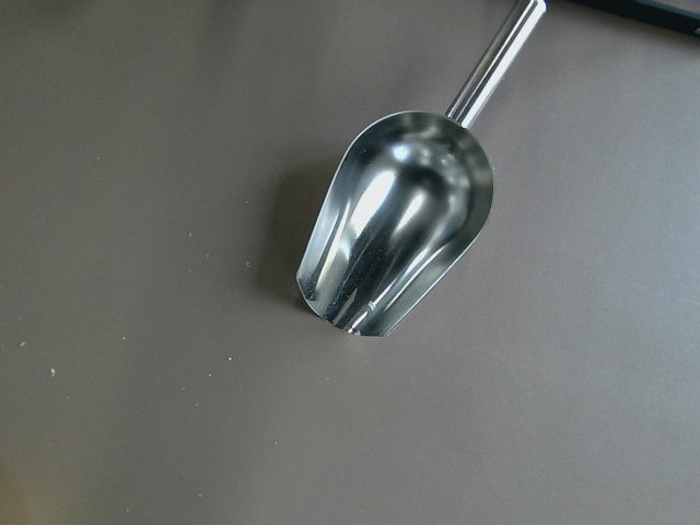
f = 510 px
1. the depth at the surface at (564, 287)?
13.9 in
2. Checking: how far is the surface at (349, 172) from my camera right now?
12.6 in
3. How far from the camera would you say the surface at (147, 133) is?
13.8 in
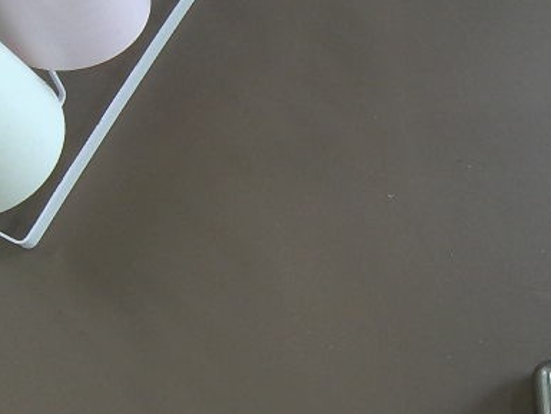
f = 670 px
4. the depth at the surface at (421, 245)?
15.1 in
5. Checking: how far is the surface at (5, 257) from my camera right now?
14.9 in
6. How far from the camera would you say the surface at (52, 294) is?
14.7 in
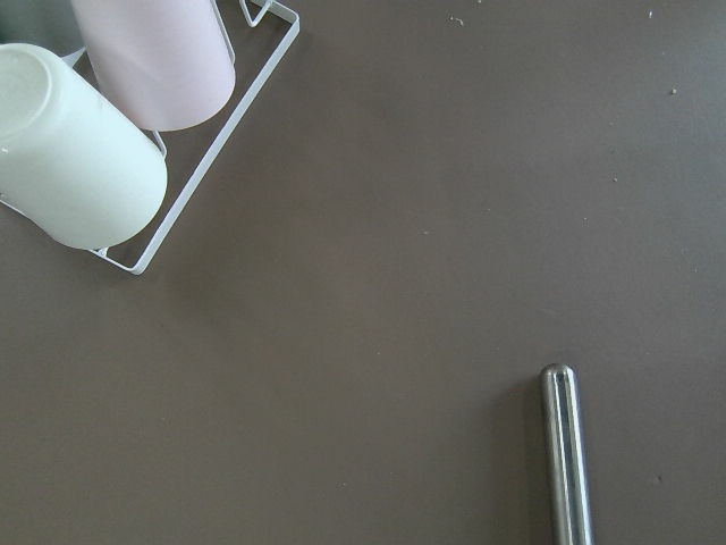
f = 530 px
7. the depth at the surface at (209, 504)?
13.5 in
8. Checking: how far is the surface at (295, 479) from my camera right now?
13.8 in
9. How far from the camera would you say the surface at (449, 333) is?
14.8 in
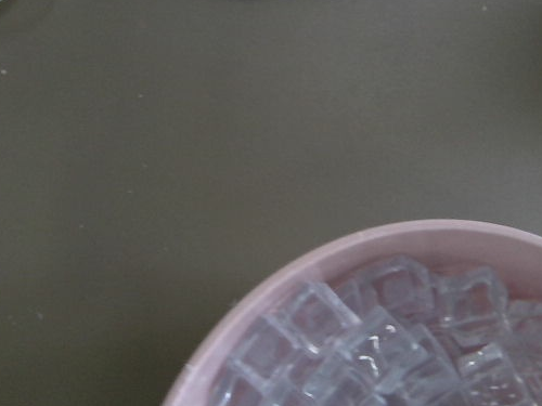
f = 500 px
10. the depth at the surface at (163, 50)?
11.1 in
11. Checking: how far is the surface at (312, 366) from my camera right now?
7.8 in
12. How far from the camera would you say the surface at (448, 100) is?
11.3 in
